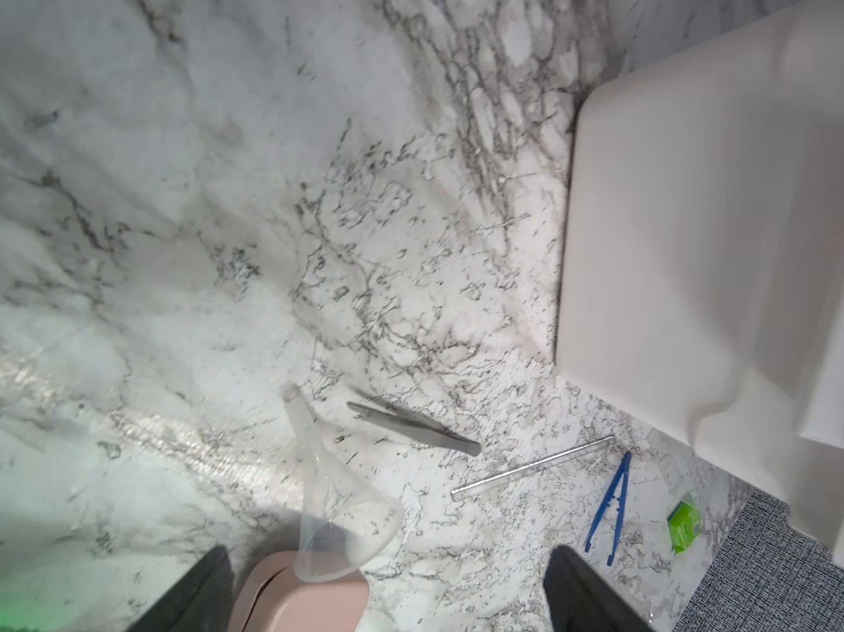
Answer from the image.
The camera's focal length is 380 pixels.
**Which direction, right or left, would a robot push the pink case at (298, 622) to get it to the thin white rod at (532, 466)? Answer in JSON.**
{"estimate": "right"}

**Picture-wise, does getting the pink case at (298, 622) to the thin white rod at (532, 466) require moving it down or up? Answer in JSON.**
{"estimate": "up"}

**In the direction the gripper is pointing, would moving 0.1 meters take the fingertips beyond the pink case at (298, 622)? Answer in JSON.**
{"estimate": true}

